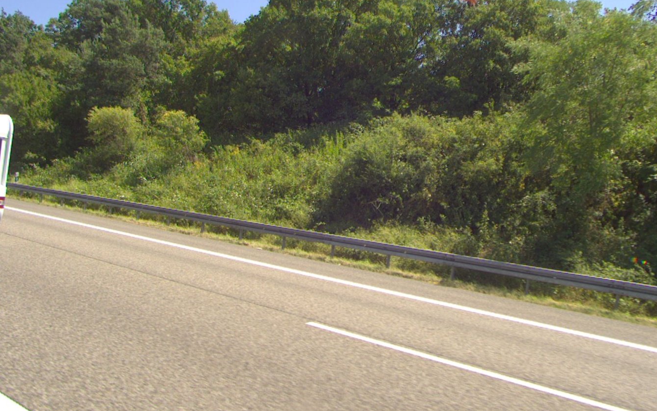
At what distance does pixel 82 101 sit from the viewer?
113 feet

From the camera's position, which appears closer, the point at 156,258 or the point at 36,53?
the point at 156,258

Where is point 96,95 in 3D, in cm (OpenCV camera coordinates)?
(-1661, -759, 3553)

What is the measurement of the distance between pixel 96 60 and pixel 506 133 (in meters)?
28.9

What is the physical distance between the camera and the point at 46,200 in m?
28.2

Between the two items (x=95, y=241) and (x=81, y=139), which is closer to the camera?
(x=95, y=241)

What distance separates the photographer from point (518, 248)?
15.3 m

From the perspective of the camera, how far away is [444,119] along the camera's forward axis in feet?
69.3

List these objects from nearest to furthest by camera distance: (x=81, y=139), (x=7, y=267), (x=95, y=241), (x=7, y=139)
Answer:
1. (x=7, y=267)
2. (x=7, y=139)
3. (x=95, y=241)
4. (x=81, y=139)

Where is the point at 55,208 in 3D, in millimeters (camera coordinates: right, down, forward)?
(-12699, 135, 23164)

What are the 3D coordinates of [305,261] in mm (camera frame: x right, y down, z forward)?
(-645, 1561, 13972)

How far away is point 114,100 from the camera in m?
34.8

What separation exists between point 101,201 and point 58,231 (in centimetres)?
884

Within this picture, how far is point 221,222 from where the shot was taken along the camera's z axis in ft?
58.3

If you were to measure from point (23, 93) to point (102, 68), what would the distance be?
19.4 ft

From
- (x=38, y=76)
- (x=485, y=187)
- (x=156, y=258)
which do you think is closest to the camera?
(x=156, y=258)

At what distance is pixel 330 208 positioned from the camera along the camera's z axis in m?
20.5

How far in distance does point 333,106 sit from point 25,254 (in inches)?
944

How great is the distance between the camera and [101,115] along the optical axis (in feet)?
100

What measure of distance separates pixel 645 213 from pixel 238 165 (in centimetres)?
1854

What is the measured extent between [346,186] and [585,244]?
31.0 ft

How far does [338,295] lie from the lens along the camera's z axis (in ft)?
29.1

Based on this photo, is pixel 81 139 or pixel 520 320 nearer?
pixel 520 320
